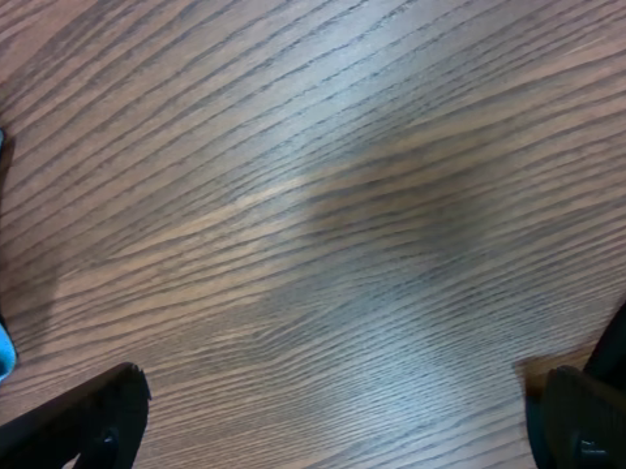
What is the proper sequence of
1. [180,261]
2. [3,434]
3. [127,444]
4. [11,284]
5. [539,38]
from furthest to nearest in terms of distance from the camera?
1. [11,284]
2. [180,261]
3. [539,38]
4. [127,444]
5. [3,434]

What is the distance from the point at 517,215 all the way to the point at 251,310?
151 mm

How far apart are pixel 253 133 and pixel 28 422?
6.57 inches

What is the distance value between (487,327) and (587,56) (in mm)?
140

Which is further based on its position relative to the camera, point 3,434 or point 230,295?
point 230,295

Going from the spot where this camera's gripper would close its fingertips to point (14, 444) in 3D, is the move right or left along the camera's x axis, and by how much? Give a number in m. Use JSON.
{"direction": "left", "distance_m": 0.049}

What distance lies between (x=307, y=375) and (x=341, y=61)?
172 mm

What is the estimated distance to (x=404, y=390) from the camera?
0.240m

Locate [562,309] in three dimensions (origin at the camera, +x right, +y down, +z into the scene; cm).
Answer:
(13.1, 3.9, 21.2)

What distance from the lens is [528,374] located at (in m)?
0.225

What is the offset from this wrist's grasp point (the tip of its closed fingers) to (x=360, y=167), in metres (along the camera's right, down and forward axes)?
(0.017, -0.068, 0.115)

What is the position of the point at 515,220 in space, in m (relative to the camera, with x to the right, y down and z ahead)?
(0.102, -0.007, 0.204)

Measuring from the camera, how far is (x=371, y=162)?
0.208 metres

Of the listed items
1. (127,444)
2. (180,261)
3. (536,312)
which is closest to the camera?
(127,444)

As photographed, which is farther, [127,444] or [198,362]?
[198,362]

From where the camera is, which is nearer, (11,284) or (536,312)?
(536,312)

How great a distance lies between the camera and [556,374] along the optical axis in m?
0.087

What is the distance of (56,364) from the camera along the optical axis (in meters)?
0.273

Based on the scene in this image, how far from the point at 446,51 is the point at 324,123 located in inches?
2.58

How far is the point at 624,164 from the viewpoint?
18.9cm

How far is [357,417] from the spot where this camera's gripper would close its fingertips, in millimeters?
174

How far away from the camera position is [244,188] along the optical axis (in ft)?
0.729

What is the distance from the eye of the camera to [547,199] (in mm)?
199

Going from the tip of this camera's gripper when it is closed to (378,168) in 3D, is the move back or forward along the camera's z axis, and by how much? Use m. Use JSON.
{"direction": "forward", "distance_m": 0.114}

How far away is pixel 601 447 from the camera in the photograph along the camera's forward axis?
2.83 inches

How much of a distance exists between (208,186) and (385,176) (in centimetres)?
9.2

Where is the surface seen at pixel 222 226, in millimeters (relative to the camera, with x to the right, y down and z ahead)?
(-48, -5, 230)
